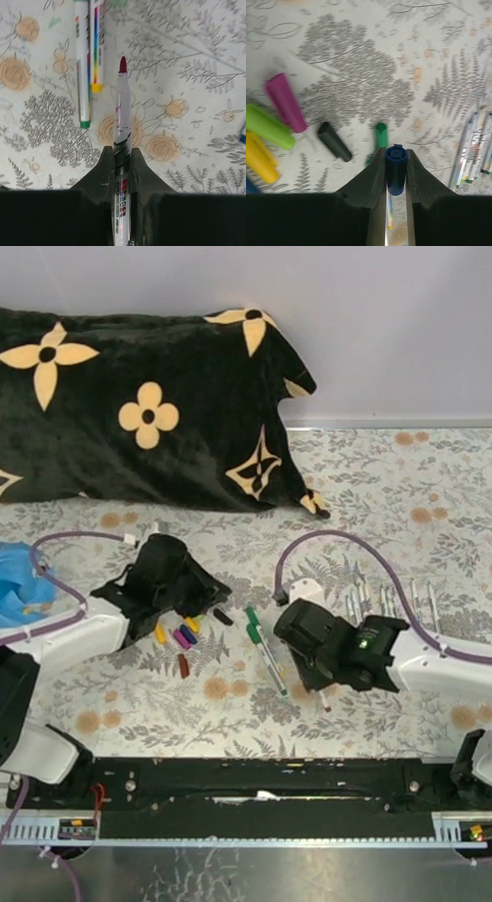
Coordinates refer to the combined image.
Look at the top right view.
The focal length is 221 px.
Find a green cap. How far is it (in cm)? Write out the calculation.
Position in the image: (262, 125)
Edges: (259, 135), (270, 114)
Apparent span = √((270 − 259)² + (135 − 114)²) = 24 px
True span ≈ 1.5 cm
Depth = focal length × true span / apparent span = 221 × 1.5 / 24 = 13.8 cm
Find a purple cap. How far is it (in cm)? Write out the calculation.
Position in the image: (285, 102)
Edges: (272, 78), (301, 132)
Apparent span = √((301 − 272)² + (132 − 78)²) = 61 px
True span ≈ 4.1 cm
Depth = focal length × true span / apparent span = 221 × 4.1 / 61 = 14.9 cm
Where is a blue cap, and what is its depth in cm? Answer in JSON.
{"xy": [395, 166], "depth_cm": 12.1}
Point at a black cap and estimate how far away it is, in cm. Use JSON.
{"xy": [334, 141], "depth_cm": 17.4}
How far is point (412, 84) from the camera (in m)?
0.233
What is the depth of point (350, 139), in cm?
19.9
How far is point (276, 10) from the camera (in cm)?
13.1
